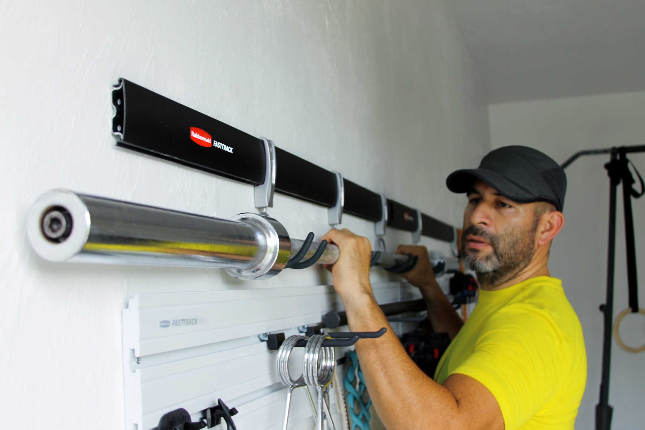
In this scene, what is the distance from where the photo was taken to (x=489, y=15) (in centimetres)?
259

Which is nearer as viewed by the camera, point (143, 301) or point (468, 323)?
point (143, 301)

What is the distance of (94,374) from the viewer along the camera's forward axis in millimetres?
547

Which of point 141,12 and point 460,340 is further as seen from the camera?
point 460,340

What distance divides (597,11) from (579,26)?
0.56 ft

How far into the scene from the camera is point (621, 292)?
3712 millimetres

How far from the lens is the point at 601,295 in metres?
3.76

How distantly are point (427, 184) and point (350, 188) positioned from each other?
0.91 m

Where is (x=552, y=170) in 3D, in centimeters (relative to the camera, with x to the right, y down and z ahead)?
(61, -12, 145)

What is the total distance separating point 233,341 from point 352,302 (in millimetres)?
297

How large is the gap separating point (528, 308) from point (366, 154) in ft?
1.71

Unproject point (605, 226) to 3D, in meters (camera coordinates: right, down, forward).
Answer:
(1.94, 0.08, 3.79)

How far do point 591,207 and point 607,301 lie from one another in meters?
1.12

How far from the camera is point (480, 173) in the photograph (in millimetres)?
1386

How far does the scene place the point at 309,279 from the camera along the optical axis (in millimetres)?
1047

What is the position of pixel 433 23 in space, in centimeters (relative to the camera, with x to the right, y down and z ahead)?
(45, -77, 223)

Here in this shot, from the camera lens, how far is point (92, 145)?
0.56m

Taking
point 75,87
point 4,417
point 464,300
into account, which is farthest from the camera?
point 464,300

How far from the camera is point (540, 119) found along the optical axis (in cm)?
401

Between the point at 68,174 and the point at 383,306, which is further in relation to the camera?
the point at 383,306

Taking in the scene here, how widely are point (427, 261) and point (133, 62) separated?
3.78 feet

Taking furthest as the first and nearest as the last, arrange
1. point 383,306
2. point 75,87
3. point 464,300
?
point 464,300 → point 383,306 → point 75,87

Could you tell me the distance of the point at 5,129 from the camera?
47 centimetres
